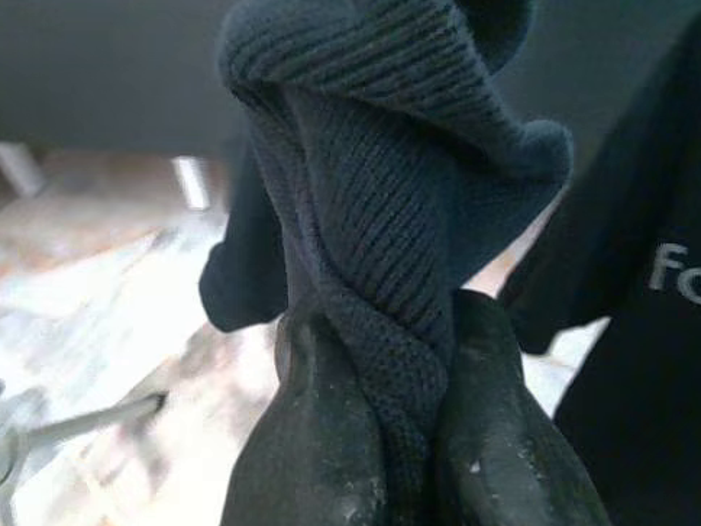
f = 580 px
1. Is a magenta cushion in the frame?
no
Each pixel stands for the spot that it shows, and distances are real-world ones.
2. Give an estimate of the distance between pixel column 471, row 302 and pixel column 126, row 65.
It comes to 90.6 cm.
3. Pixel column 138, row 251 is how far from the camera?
Somewhere near 115.5 cm.
